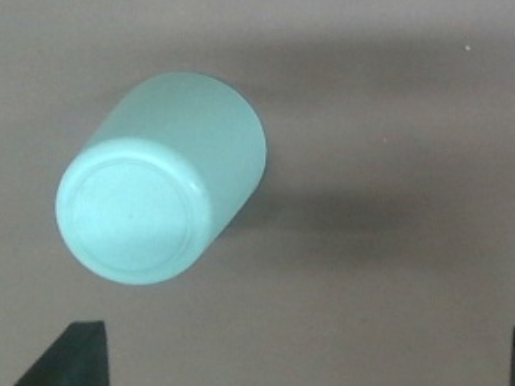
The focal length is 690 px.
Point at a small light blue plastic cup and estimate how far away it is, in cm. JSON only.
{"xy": [170, 165], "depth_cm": 23.9}
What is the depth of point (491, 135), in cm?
32.4
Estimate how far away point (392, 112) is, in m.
0.321
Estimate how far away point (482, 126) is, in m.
0.323
